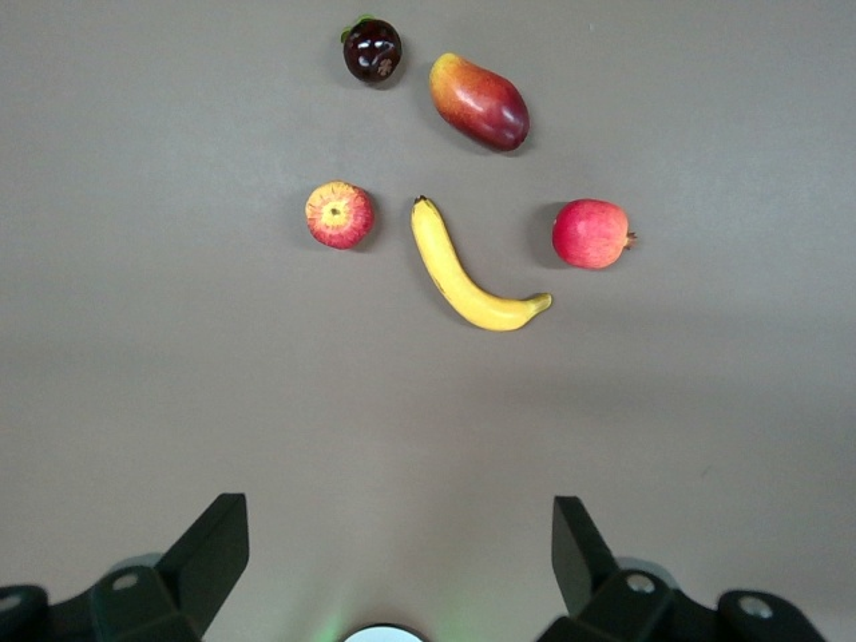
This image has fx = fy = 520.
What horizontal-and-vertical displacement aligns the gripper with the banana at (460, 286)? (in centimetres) 4.1 centimeters to the right, 7.0 centimeters up
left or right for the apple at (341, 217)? left
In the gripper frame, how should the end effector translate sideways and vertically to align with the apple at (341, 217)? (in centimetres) 8.5 centimeters to the left, 14.3 centimeters up
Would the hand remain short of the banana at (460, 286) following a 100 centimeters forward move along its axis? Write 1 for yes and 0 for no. 0
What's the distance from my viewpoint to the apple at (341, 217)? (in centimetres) 53.9 centimeters
